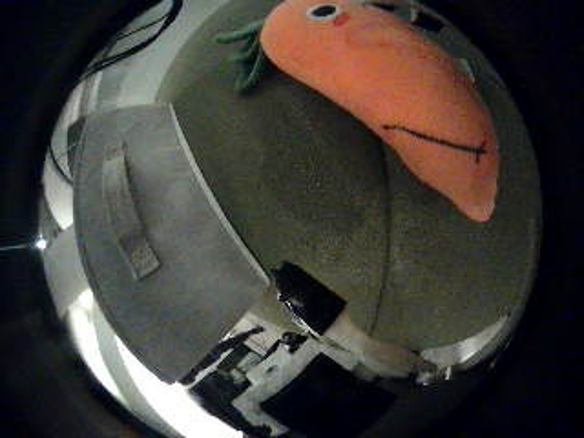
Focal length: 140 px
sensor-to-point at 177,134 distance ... 13.7 centimeters
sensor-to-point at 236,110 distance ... 10.9 centimeters
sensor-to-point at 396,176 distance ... 7.1 centimeters
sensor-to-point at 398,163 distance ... 6.8 centimeters
